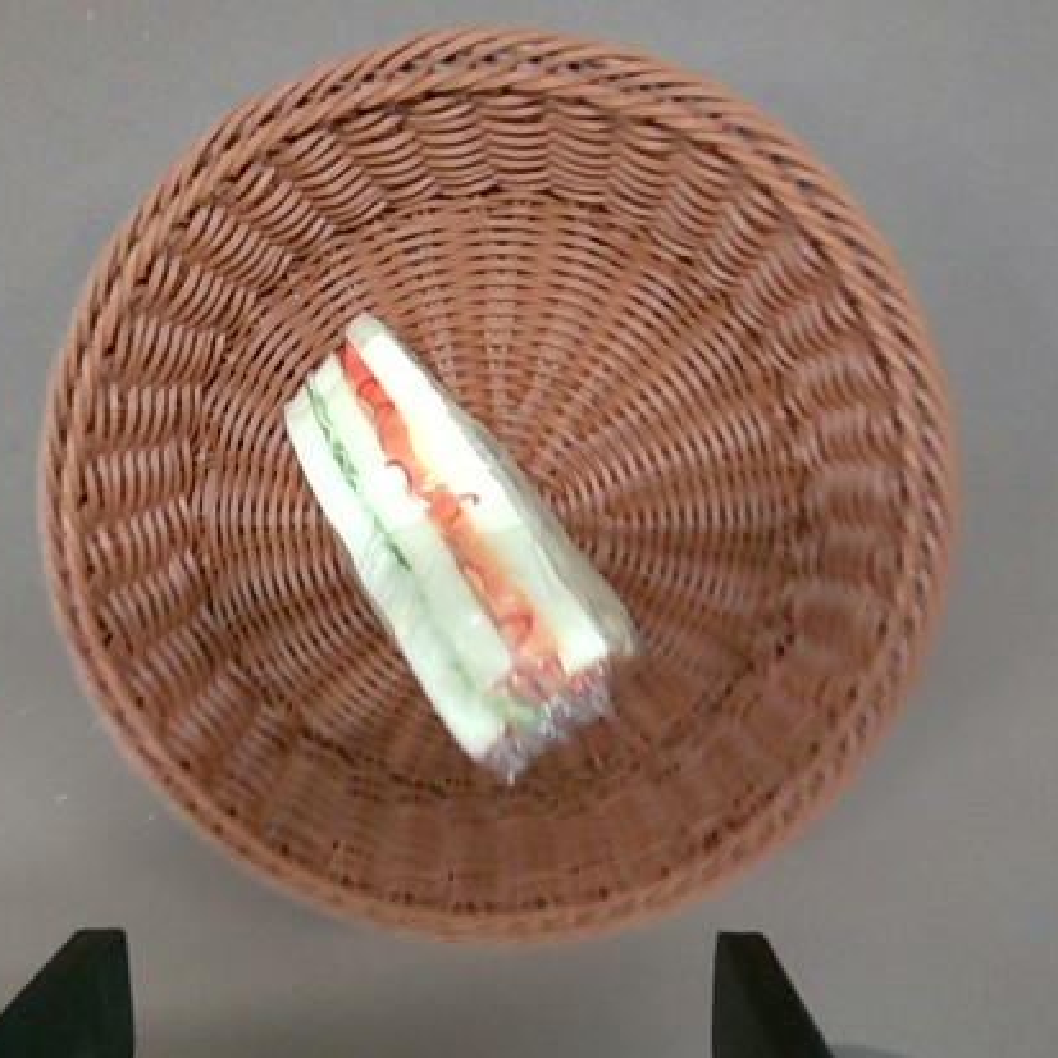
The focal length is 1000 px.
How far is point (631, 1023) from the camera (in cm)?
42.6
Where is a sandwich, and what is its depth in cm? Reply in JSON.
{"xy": [449, 549], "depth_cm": 27.1}
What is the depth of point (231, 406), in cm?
34.9
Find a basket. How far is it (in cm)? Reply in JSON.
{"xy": [754, 336], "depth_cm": 34.3}
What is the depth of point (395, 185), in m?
0.324
